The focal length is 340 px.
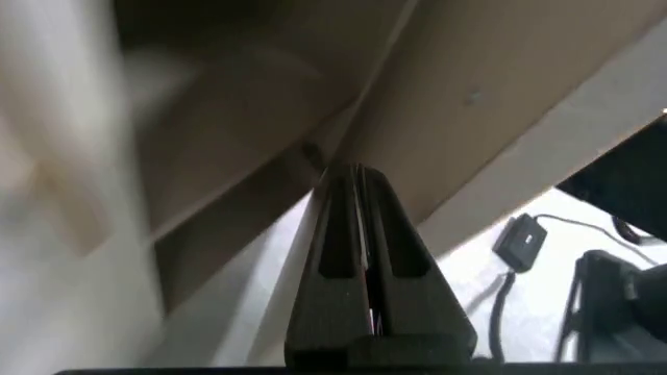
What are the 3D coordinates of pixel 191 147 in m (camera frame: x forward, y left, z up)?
(0.366, 0.153, 0.048)

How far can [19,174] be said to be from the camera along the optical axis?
0.13 m

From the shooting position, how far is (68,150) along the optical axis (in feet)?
0.47

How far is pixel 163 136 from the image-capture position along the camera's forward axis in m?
0.36

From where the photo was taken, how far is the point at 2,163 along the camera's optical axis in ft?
0.40

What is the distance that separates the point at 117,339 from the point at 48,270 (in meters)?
0.25

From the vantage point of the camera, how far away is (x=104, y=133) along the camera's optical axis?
6.18 inches

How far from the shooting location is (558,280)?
3.409ft

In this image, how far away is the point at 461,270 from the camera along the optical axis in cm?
92.4

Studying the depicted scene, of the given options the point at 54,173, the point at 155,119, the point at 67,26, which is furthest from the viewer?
the point at 155,119

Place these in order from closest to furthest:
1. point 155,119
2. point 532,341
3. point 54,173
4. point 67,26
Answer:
1. point 67,26
2. point 54,173
3. point 155,119
4. point 532,341

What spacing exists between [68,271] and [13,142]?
12.1 centimetres

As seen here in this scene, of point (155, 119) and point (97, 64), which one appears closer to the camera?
point (97, 64)

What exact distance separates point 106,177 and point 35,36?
0.304 ft

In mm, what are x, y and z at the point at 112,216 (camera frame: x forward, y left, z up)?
(210, 138, -15)

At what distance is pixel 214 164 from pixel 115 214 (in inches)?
6.35

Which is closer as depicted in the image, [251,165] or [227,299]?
[251,165]

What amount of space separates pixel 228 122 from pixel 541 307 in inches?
39.51

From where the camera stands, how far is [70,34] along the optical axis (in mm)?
110

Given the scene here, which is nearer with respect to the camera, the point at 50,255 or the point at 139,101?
the point at 50,255

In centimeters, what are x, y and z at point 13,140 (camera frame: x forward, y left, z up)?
(11.9, 11.4, 1.8)

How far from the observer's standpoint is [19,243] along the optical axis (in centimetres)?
15.6

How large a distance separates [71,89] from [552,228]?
4.355 ft
